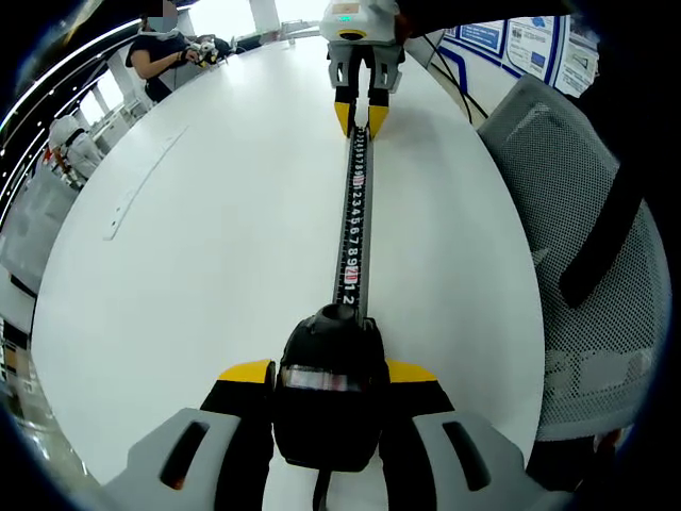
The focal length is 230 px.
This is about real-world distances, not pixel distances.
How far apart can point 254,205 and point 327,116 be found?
0.205 meters

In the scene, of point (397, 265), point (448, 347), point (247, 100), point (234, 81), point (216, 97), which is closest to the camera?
point (448, 347)

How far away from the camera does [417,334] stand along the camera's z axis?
16.1cm

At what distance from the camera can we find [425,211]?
0.212 m

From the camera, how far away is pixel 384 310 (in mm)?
172

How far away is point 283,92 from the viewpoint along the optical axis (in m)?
0.397

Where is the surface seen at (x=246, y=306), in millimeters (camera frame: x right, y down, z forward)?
(-76, 40, 180)

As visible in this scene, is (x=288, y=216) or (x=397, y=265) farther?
(x=288, y=216)

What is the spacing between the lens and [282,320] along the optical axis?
17.3 centimetres

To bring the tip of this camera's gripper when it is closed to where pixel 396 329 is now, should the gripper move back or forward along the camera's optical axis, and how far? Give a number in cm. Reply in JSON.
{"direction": "forward", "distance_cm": 4.9}

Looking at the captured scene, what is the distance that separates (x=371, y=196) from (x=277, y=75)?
1.947 ft

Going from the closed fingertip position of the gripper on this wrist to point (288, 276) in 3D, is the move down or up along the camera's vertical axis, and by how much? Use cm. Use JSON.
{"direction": "up", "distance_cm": 4.4}

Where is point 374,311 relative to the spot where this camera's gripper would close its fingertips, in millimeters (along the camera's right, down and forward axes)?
(27, -18, 57)

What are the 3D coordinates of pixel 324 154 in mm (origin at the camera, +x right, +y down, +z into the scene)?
(-14, -131, 262)

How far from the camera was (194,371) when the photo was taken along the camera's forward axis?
0.505ft

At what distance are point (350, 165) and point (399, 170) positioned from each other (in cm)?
5.8

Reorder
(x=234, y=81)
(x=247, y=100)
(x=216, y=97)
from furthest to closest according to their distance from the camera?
(x=234, y=81), (x=216, y=97), (x=247, y=100)

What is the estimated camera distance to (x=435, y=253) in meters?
0.190

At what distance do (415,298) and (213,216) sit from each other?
229mm

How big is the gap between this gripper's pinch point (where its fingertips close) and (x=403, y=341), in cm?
6.6

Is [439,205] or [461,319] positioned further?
[439,205]

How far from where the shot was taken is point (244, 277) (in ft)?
0.633

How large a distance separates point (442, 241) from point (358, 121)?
0.736ft

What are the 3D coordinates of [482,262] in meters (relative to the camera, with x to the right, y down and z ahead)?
(0.141, 0.003, 0.182)

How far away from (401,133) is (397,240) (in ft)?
0.607

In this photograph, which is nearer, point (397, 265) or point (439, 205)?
point (397, 265)

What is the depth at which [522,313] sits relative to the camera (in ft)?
0.509
